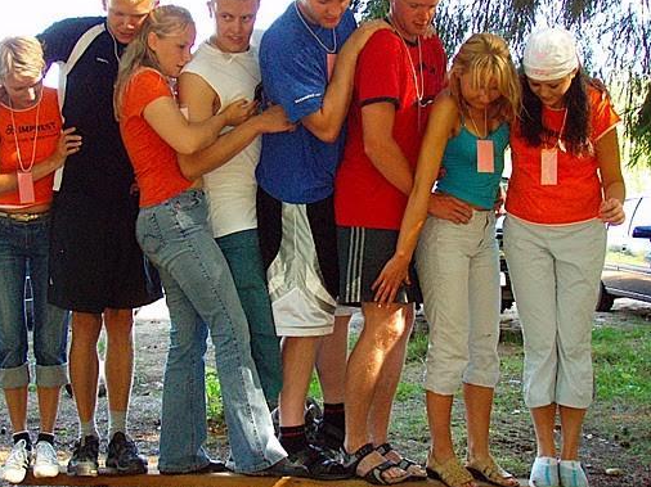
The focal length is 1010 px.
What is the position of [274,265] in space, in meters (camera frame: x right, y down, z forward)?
(-0.19, 0.08, 3.82)

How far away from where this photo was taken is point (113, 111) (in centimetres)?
396

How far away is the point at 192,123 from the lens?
3604 millimetres

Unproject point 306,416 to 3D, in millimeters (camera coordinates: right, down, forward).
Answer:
(-83, 776, 4495)

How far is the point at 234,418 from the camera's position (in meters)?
3.76

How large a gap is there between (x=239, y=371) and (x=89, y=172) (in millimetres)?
1012

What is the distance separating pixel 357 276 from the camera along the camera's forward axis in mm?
3721

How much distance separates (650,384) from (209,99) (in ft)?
18.5

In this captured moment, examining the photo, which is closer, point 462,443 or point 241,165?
point 241,165

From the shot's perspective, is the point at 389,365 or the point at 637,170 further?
the point at 637,170

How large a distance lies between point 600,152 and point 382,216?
0.87m

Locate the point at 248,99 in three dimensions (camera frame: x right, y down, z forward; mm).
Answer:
(-287, -541, 3766)

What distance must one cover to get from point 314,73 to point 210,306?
0.94 m

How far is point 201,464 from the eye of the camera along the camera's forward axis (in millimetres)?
3924

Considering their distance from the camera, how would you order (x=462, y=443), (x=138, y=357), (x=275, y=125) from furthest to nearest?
1. (x=138, y=357)
2. (x=462, y=443)
3. (x=275, y=125)

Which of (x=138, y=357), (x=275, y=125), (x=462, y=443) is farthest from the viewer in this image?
(x=138, y=357)

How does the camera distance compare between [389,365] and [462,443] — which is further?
[462,443]

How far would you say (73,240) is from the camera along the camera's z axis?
392cm

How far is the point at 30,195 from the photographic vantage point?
13.0 ft

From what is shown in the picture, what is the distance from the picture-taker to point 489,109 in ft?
12.5

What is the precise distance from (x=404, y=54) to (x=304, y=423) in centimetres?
150

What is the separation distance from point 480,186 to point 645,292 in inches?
351

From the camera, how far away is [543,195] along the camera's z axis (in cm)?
385
